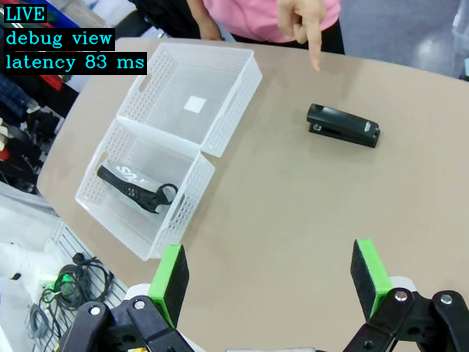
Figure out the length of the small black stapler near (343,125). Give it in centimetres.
12 cm.
